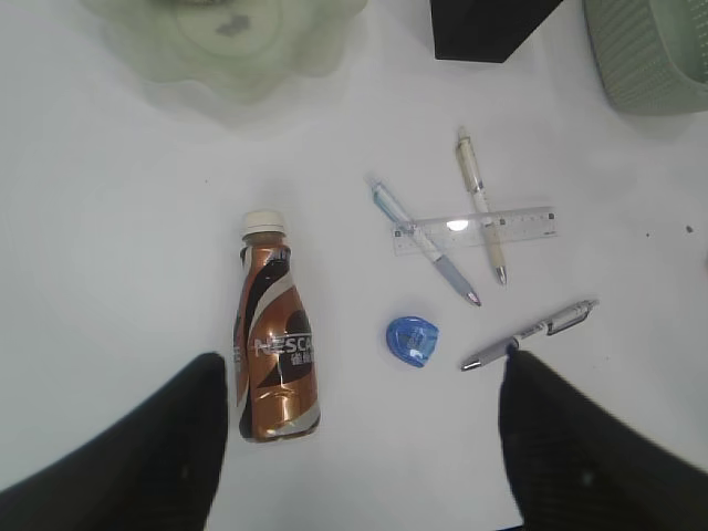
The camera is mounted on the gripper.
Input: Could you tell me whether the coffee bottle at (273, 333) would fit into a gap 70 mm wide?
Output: Yes.
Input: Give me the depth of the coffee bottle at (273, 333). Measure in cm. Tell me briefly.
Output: Relative to the camera, the coffee bottle at (273, 333) sits at a depth of 37.8 cm.
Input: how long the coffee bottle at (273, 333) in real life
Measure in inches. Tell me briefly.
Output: From one end to the other, the coffee bottle at (273, 333) is roughly 6.3 in.
